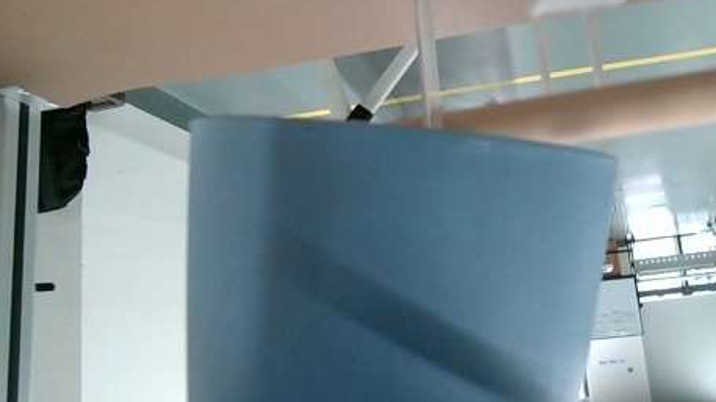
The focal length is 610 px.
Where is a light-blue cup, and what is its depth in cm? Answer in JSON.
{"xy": [396, 348], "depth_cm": 8.0}
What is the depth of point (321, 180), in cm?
7.8
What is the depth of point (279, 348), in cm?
8.2
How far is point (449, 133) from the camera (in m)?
0.08
